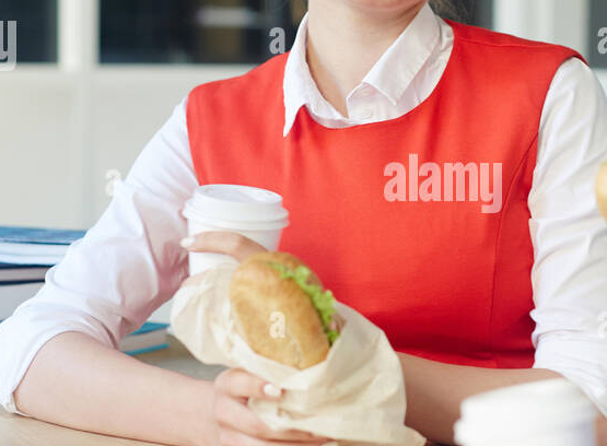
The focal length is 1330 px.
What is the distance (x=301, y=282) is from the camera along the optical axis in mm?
1192

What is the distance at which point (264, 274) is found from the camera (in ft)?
3.81

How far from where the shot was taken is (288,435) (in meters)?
1.24

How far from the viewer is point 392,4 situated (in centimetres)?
170

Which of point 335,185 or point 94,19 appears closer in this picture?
point 335,185

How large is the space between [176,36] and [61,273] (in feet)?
13.0

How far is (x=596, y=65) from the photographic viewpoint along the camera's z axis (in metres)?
3.75

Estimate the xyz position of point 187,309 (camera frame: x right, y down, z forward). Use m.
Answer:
(-0.11, 0.08, 1.26)

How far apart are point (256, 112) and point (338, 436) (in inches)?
25.2

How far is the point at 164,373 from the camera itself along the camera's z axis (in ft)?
4.75

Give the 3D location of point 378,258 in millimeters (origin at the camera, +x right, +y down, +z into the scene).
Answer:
(93, 44, 1638)

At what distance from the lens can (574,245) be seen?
5.07 feet

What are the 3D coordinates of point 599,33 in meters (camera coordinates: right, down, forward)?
(0.85, -0.55, 3.78)

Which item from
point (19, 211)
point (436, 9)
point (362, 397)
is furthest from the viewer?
point (19, 211)

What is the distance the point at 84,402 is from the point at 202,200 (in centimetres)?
29

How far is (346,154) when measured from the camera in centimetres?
167

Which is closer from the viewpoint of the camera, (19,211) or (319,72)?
(319,72)

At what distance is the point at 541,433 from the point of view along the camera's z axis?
2.70 ft

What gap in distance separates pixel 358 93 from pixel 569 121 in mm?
269

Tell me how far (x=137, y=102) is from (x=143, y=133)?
82mm

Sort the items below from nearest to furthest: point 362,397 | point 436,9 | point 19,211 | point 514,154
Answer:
point 362,397, point 514,154, point 436,9, point 19,211

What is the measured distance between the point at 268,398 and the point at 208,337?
0.27 feet

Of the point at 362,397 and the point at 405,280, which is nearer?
the point at 362,397
